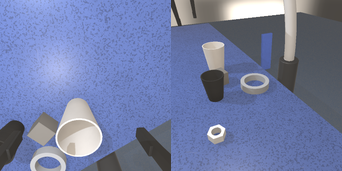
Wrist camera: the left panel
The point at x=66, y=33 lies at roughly 0.27 m from the camera.
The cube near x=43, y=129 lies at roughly 0.28 m from the camera.
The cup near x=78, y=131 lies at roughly 0.29 m from the camera.
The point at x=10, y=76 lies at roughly 0.29 m from the camera.
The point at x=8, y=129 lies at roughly 0.28 m from the camera.
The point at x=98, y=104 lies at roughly 0.33 m from the camera.
